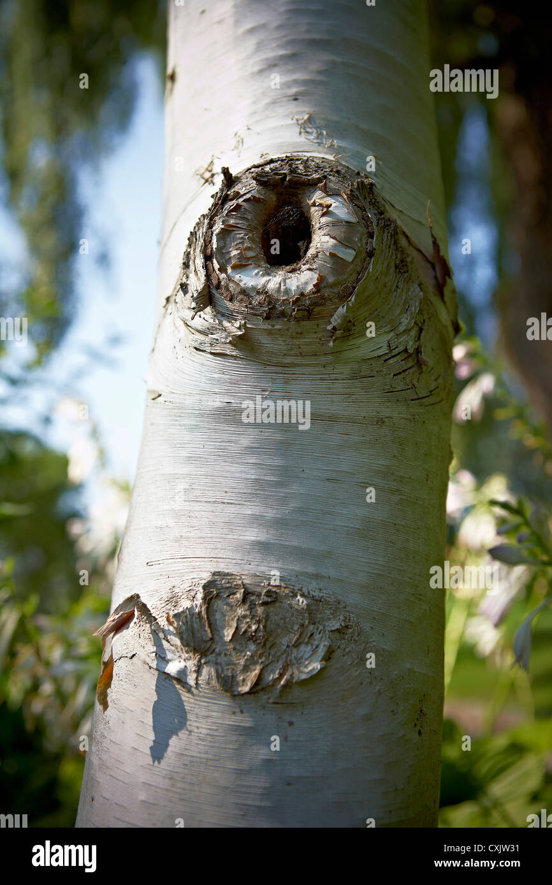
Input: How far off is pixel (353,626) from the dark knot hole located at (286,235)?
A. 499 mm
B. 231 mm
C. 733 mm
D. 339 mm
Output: B
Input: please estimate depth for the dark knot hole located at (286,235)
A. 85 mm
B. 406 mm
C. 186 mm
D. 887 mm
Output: B
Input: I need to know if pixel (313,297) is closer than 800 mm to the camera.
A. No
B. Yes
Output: B
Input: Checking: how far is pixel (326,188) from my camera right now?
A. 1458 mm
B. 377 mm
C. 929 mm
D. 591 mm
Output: B
